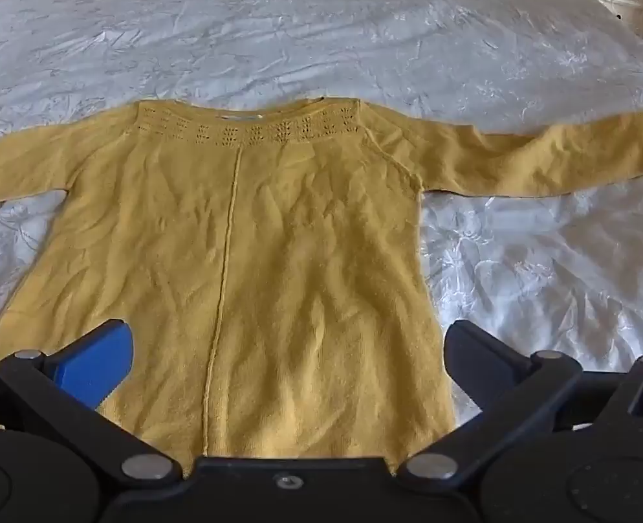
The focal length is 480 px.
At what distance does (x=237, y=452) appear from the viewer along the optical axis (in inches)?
12.66

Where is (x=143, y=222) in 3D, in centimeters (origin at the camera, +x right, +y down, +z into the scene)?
(-17.7, -3.7, 45.8)

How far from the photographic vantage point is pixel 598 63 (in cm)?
70.8

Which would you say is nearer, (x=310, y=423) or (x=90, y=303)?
(x=310, y=423)

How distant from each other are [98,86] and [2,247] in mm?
328

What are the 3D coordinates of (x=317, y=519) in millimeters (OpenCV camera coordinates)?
(0, 31, 52)

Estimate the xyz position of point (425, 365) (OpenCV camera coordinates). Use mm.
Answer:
(79, 80, 357)

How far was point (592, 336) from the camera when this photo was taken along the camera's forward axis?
37.2 centimetres

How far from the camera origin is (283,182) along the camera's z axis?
49.8cm

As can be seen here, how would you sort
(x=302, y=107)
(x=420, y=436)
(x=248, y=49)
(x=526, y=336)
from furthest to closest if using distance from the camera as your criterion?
(x=248, y=49) > (x=302, y=107) > (x=526, y=336) > (x=420, y=436)

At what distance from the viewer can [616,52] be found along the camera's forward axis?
2.464 ft

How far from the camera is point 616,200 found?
470 mm

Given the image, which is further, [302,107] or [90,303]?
[302,107]

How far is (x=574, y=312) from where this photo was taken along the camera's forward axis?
0.390 metres

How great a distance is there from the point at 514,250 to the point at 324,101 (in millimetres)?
316

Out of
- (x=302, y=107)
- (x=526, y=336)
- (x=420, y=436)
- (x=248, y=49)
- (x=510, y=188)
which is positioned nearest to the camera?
(x=420, y=436)

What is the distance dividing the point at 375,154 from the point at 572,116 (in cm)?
27.9

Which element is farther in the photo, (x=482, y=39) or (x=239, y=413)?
(x=482, y=39)

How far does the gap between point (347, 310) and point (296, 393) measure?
0.265ft

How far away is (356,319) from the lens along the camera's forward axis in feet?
1.253

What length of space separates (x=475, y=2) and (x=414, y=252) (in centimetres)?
78.3

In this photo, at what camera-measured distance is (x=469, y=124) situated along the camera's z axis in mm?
575

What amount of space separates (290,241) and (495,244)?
0.202m
